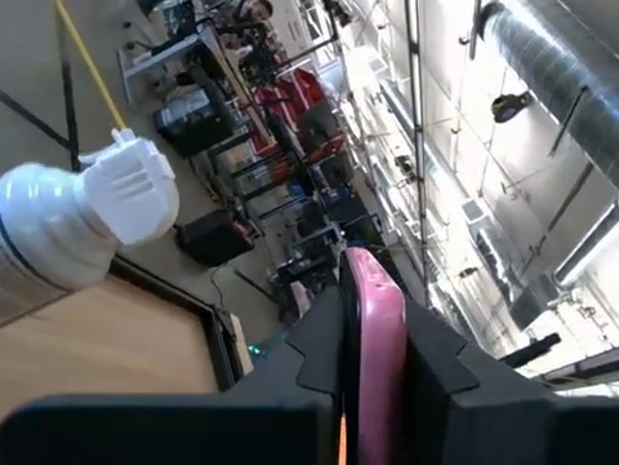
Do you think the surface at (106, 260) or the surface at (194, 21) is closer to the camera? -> the surface at (106, 260)
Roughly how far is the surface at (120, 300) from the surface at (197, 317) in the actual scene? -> about 218 mm
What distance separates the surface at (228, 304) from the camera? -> about 3645 mm
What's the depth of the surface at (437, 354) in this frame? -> about 70 mm
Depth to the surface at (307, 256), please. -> about 5212 mm
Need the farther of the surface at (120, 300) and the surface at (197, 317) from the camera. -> the surface at (197, 317)
